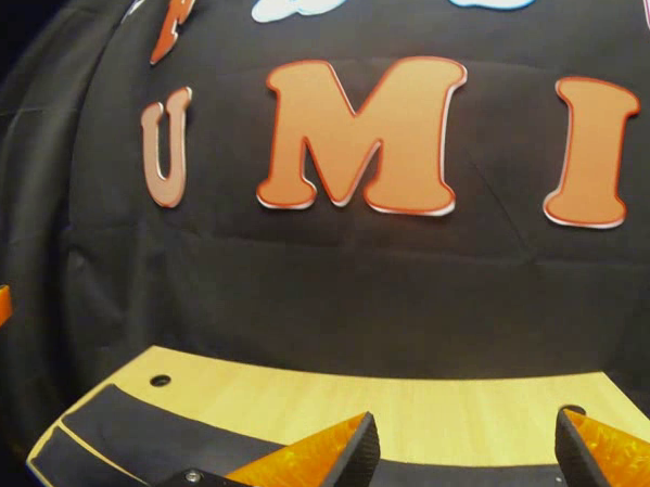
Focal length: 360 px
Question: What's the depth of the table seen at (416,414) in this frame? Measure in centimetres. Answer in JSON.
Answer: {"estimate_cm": 54.3}

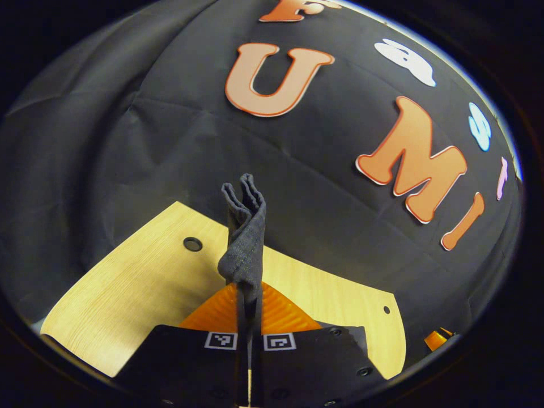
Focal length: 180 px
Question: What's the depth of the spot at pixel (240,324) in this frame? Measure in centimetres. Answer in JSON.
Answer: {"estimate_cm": 7.1}

